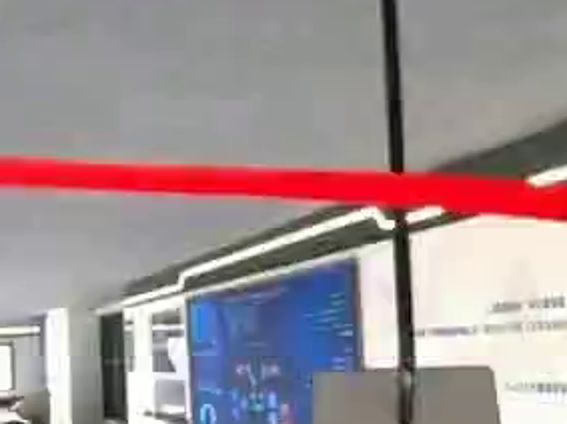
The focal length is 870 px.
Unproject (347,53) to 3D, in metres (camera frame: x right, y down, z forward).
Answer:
(0.221, -0.521, 2.922)

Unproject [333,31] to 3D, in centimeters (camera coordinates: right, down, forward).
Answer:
(16.4, -55.3, 273.8)

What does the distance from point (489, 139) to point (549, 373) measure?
1.147 metres

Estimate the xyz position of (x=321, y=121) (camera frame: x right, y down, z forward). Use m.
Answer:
(0.172, -0.378, 3.714)

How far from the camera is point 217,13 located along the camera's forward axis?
8.543 ft

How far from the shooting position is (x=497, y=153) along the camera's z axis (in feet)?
14.098

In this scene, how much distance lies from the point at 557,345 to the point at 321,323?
8.000 feet

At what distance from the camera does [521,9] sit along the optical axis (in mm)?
2544

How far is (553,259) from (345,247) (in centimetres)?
211.0

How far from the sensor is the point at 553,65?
10.044 feet

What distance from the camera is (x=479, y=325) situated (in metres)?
4.400

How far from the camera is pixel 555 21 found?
263.8 cm

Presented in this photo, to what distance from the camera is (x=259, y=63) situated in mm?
3006

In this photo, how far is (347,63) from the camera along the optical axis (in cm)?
301.0

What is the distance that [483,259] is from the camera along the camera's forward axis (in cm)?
438.6
